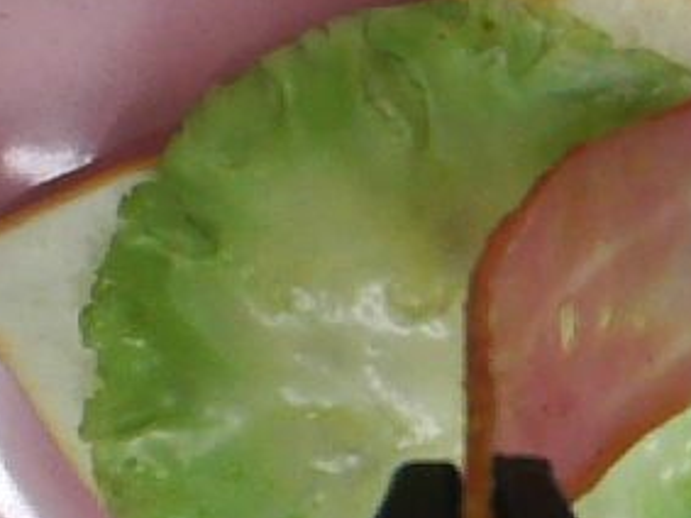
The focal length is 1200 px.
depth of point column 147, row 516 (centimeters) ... 18.8
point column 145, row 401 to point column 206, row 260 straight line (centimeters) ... 2.3
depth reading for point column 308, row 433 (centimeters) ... 18.5
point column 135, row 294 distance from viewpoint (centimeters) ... 18.1
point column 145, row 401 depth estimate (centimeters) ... 18.4
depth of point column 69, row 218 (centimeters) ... 18.4
